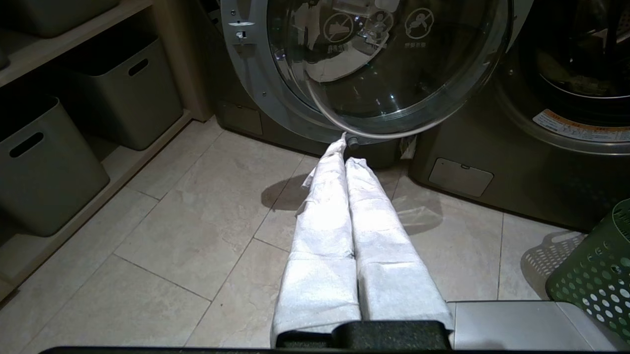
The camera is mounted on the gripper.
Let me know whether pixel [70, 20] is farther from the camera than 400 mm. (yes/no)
yes
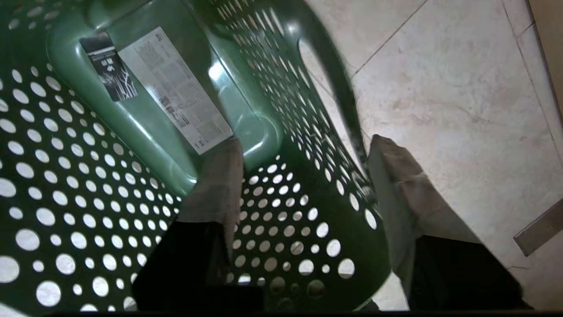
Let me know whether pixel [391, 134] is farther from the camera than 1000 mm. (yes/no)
no
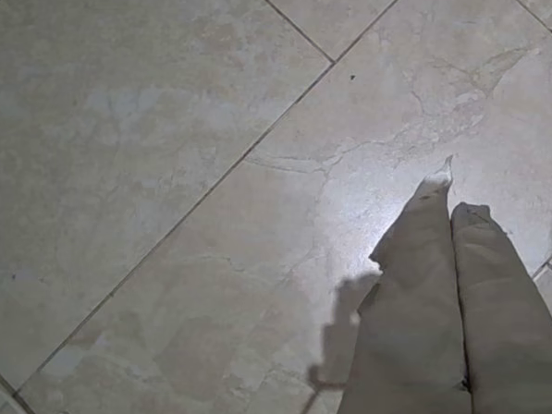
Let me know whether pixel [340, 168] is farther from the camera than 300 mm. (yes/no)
yes
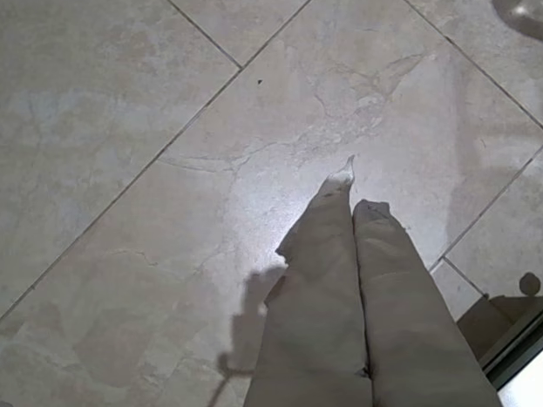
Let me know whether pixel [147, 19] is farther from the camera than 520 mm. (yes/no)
yes
